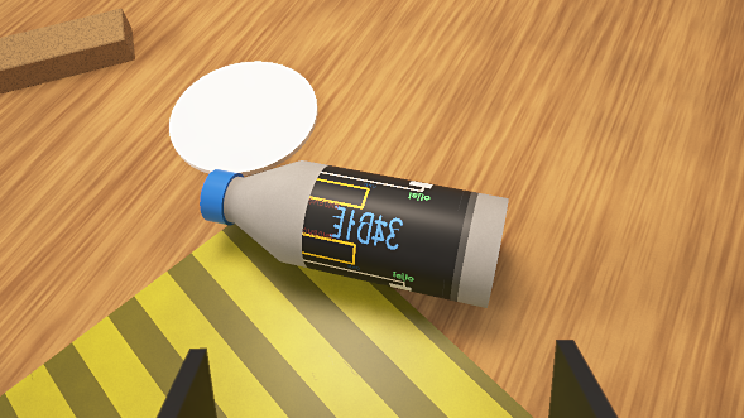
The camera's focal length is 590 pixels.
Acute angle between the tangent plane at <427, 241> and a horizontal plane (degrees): 33
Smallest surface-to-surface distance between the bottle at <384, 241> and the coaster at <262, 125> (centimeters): 2.8
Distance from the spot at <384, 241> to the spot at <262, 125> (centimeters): 15.2
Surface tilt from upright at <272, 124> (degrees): 90
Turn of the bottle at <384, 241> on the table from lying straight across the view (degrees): 16
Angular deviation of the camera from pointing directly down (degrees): 34
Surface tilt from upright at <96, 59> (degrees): 0
